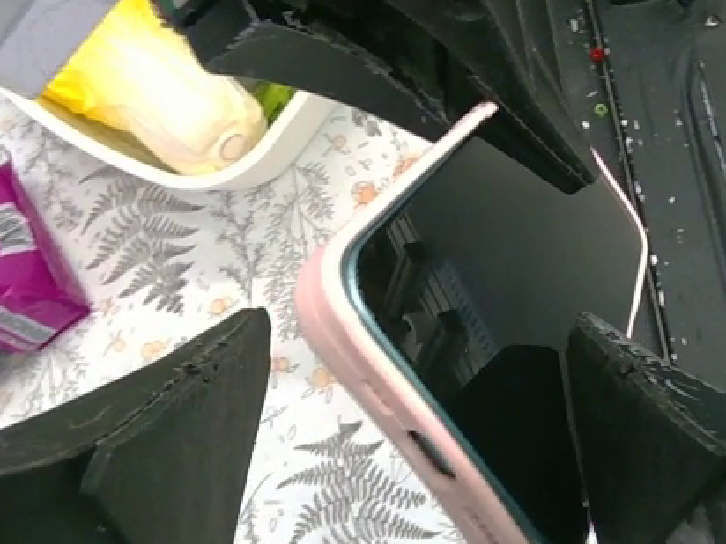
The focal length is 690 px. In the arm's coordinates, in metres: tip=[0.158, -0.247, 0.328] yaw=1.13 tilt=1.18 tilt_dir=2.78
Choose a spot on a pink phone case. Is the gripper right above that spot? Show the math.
Pink phone case: at (340, 338)
Spot straight below the gripper: (414, 329)
Error right in the picture ≈ -0.005 m
Error up in the picture ≈ -0.008 m
Picture right, in the arm's axes = (cos(yaw), sin(yaw)) = (cos(1.13), sin(1.13)) = (0.427, 0.904)
Picture up, in the arm's axes = (-sin(yaw), cos(yaw)) = (-0.904, 0.427)
Move = error right × picture right + error up × picture up = -0.005 × (0.427, 0.904) + (-0.008) × (-0.904, 0.427) = (0.005, -0.008) m
New position = tip + move = (0.158, -0.247) + (0.005, -0.008) = (0.163, -0.255) m
Length of the move = √(0.005² + (-0.008)²) = 0.009 m
Lined up (within 0.02 m)? 0.009 < 0.02, so yes
